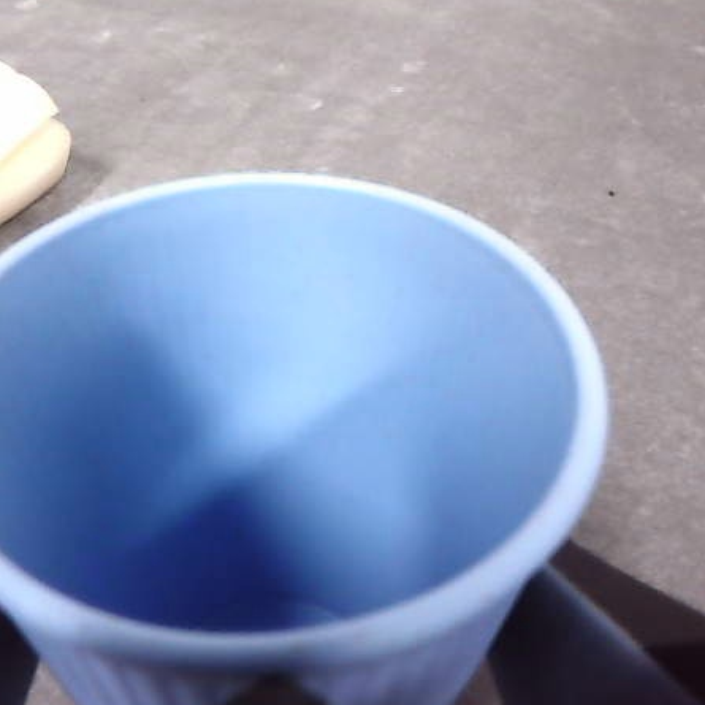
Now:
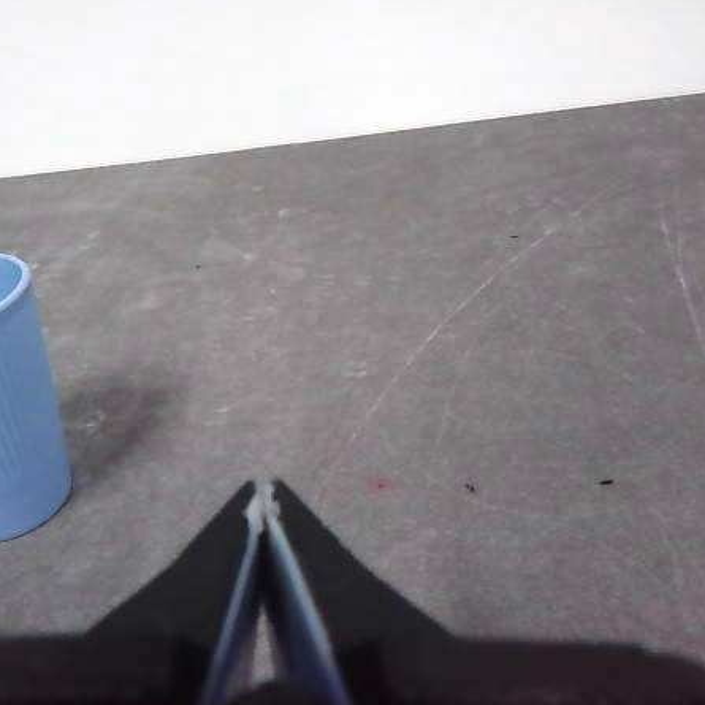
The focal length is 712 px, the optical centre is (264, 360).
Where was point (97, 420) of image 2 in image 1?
hidden
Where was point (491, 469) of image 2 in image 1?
out of view
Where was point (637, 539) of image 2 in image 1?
out of view
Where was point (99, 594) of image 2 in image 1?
out of view
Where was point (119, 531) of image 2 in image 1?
out of view
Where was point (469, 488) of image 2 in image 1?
out of view
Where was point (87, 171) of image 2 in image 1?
out of view
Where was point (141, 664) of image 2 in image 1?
on the gripper
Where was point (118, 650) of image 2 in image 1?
on the gripper
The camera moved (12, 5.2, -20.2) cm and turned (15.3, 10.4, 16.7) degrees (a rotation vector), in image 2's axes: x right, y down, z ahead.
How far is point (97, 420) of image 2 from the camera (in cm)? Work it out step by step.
In image 1: hidden, so can't triangulate
Estimated depth ≈ 37.6 cm
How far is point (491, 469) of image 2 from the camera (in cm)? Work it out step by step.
In image 1: out of view, so can't triangulate
Estimated depth ≈ 30.0 cm
